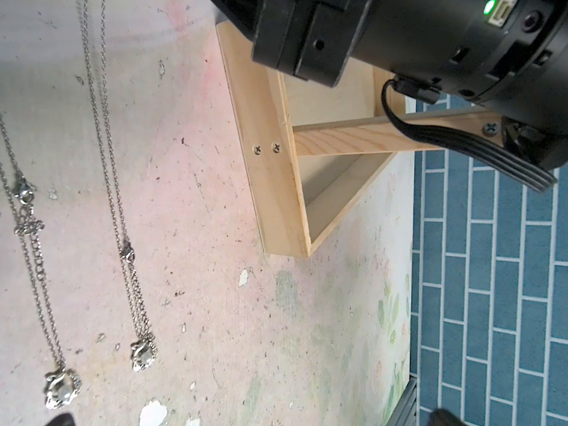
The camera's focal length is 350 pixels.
Input: Where does the jewelry display stand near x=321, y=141 sit, left or right, with respect to the gripper?
a) right
b) left
Output: a
Input: what sideways move puts the gripper in line with the pendant near x=60, y=382?
a) right: 8.1 centimeters
b) left: 8.1 centimeters
Output: b
Input: What's the along-axis gap between the gripper tips and the jewelry display stand?
a) 15.2 centimeters
b) 3.6 centimeters
c) 1.7 centimeters
d) 7.4 centimeters
Output: a
Input: Distance the end effector must still advance to draw even with the pendant near x=60, y=382?
a) 8.4 centimeters
b) 6.0 centimeters
c) 3.0 centimeters
d) 4.3 centimeters
Output: d
Input: What's the tool-frame vertical offset between the gripper's line and the jewelry display stand?
a) down: 2.7 centimeters
b) up: 2.7 centimeters
Output: b
